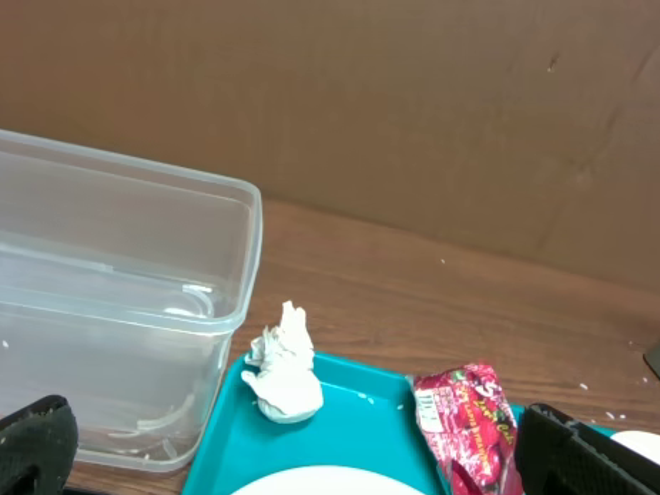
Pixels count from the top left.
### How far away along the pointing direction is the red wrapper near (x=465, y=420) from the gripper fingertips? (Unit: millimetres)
163

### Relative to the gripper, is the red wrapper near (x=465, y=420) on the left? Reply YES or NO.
NO

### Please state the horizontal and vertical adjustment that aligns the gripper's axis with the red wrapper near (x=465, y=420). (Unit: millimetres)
right 114, then down 164

